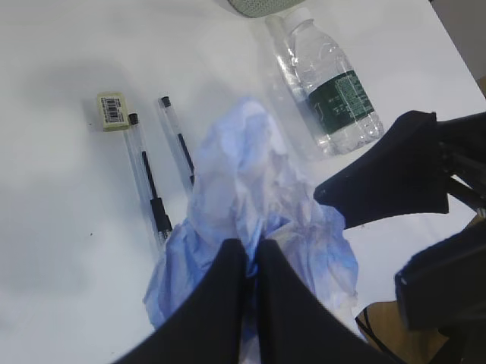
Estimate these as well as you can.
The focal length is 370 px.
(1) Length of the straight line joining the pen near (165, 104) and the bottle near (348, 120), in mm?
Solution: approx. 201 millimetres
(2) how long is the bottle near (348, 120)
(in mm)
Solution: approx. 190 millimetres
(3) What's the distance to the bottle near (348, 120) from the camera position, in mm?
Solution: approx. 421 millimetres
